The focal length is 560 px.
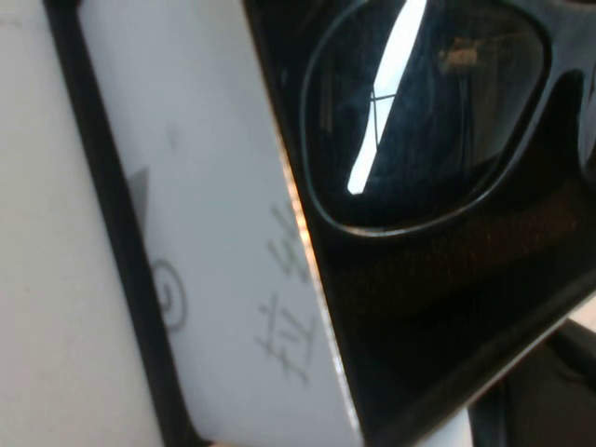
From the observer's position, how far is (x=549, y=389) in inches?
3.06

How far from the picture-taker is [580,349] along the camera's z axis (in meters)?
0.091

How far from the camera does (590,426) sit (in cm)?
6.7

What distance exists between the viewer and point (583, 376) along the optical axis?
0.084 m

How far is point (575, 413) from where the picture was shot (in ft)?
0.232

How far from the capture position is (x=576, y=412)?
71 millimetres

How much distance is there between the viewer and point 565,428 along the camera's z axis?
0.067 meters

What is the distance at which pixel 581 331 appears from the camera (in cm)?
9.7
